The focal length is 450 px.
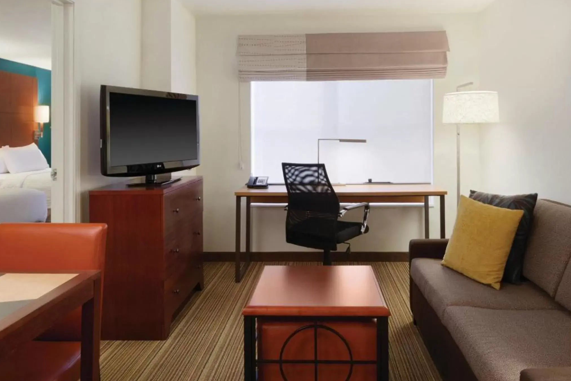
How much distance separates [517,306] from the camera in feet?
6.67

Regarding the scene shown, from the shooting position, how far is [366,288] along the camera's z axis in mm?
2122

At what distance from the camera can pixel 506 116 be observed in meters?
3.51

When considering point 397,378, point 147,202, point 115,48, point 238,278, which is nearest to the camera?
point 397,378

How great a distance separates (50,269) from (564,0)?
120 inches

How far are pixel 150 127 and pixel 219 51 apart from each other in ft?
5.10

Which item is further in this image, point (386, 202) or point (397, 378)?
point (386, 202)

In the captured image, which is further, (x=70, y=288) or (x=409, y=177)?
(x=409, y=177)

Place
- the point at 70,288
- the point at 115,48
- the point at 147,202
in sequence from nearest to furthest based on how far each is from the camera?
the point at 70,288 < the point at 147,202 < the point at 115,48

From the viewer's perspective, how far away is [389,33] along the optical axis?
410 cm

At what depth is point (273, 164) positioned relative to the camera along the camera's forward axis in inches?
179

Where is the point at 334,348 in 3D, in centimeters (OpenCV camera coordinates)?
(21, 66, 192)

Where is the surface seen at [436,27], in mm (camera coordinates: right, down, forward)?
(1446, -1552, 4088)

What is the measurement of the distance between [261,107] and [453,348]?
3129mm

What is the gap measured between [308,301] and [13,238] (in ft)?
3.95

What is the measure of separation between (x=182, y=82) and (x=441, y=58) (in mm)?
2390

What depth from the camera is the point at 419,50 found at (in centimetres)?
405

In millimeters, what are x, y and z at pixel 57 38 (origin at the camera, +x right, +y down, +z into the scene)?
(-1357, -920, 2831)

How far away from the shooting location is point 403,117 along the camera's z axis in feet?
14.2

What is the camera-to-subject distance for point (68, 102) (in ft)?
9.36

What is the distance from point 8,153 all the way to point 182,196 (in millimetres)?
4070

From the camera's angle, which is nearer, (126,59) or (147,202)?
(147,202)

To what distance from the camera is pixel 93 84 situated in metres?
3.06
